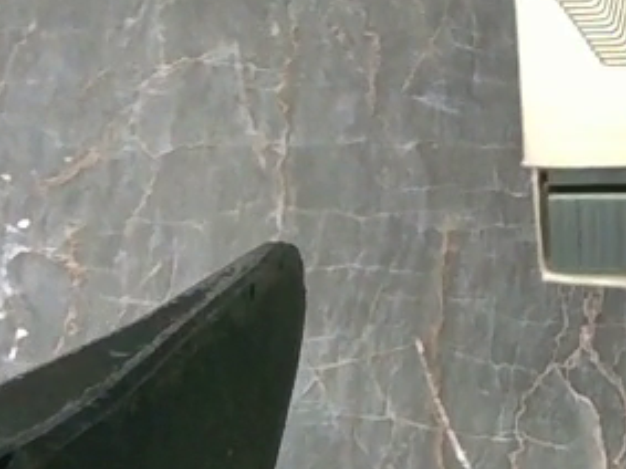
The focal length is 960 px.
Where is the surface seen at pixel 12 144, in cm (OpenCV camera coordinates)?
(-8.5, -2.7, 31.0)

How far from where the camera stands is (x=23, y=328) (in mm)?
304

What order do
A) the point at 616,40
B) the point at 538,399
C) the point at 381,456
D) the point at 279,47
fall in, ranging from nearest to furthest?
1. the point at 616,40
2. the point at 538,399
3. the point at 381,456
4. the point at 279,47

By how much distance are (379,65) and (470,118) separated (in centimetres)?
3.0

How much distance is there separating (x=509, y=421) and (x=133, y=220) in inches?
4.77

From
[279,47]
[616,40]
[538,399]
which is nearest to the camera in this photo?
[616,40]

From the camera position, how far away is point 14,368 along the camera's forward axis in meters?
0.304

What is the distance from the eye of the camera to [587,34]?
4.91 inches

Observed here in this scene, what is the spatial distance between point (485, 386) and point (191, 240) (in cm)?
9.2

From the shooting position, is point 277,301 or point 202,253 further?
point 202,253

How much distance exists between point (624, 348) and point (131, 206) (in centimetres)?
14.4

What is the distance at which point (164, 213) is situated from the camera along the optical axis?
0.281 metres

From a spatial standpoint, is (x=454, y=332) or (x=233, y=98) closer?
(x=454, y=332)

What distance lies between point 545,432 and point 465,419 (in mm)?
20

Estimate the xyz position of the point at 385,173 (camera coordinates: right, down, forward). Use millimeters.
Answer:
(19, -15, 246)

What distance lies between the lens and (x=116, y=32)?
0.293m

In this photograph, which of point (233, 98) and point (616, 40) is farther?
point (233, 98)

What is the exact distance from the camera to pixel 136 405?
0.099 metres

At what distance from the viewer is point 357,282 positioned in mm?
249

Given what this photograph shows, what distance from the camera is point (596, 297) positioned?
0.217 metres

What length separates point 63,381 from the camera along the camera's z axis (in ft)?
0.337

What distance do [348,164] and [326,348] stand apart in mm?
47

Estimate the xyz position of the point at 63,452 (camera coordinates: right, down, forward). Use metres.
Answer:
(-0.019, 0.017, 0.086)
